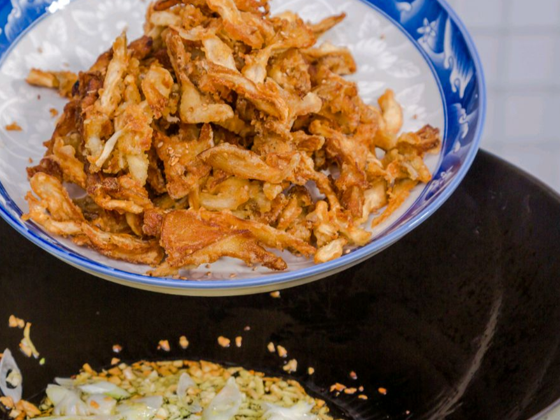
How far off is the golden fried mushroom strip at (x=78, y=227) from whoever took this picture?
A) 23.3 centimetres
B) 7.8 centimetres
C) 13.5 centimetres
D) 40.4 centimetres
D)
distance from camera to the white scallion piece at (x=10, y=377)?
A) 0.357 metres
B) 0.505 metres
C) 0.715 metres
B)
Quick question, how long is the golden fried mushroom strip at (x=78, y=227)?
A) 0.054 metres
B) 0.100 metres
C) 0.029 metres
A)
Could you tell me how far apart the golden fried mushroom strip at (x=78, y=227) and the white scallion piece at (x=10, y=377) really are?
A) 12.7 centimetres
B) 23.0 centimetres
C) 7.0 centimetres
A)
